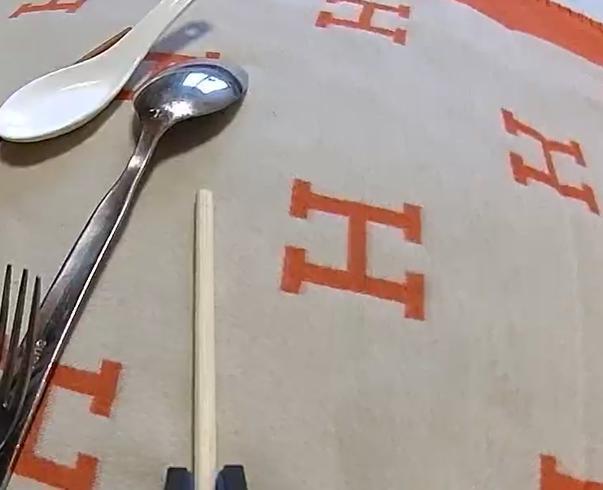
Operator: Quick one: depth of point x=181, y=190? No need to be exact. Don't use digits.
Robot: Seventeen centimetres.
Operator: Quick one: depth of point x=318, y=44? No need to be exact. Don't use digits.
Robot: Twenty-three centimetres.
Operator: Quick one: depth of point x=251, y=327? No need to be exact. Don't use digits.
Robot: Fourteen centimetres.
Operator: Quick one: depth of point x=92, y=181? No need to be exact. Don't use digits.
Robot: Seventeen centimetres.
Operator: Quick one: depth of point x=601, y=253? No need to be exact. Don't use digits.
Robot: Eighteen centimetres.
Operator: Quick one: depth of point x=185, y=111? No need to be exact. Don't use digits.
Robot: Eighteen centimetres.
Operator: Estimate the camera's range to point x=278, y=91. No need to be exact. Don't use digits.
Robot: Twenty centimetres.
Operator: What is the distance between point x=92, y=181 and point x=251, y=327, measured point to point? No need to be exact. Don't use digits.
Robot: Eight centimetres.
